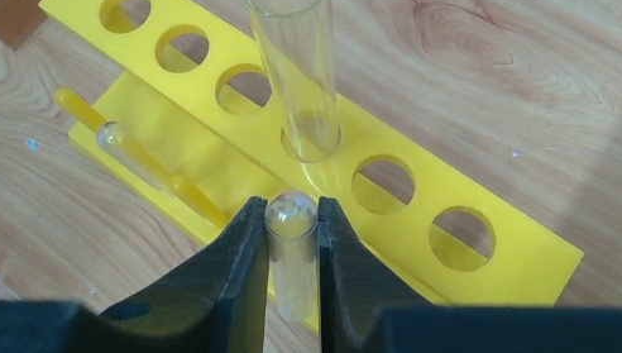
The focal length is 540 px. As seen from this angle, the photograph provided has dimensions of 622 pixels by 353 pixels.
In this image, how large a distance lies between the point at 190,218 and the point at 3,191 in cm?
11.2

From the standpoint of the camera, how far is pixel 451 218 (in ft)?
0.901

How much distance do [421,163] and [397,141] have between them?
1.1 centimetres

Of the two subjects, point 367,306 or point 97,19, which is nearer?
point 367,306

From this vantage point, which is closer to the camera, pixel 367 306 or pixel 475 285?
pixel 367 306

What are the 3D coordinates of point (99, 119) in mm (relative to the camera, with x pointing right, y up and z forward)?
(-95, 26, 244)

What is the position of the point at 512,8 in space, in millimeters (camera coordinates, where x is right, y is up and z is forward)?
(116, 97, 306)

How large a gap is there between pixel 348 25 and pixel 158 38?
0.132m

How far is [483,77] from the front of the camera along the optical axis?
0.295 m

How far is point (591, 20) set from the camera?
0.299 meters

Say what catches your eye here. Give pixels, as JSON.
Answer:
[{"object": "yellow rack", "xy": [493, 246]}, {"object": "clear test tube", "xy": [291, 265]}]

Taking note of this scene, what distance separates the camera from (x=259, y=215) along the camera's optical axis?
128 mm

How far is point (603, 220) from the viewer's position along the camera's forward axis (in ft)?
0.879

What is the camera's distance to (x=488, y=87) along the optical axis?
29.3 centimetres

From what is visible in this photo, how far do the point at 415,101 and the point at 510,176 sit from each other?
63mm

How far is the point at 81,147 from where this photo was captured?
28.9 centimetres

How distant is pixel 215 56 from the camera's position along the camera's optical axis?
209 mm

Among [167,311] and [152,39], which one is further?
[152,39]
